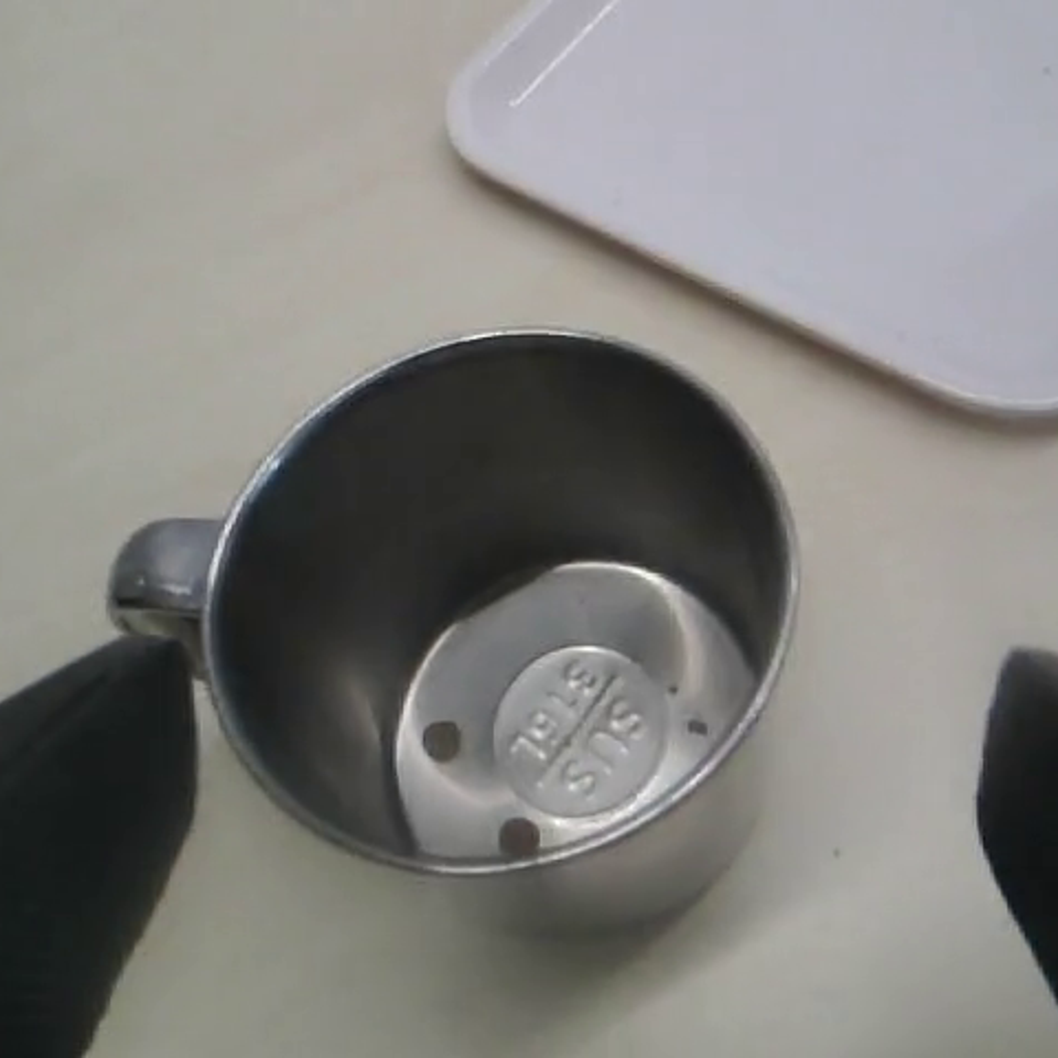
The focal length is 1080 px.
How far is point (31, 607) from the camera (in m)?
0.247
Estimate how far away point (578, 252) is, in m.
0.278
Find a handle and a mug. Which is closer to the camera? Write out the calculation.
Handle: pixel (157, 578), depth ≈ 16.4 cm
Mug: pixel (481, 622), depth ≈ 22.8 cm
Depths: 16.4 < 22.8
Closer to the camera: handle
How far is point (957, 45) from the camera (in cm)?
29.4
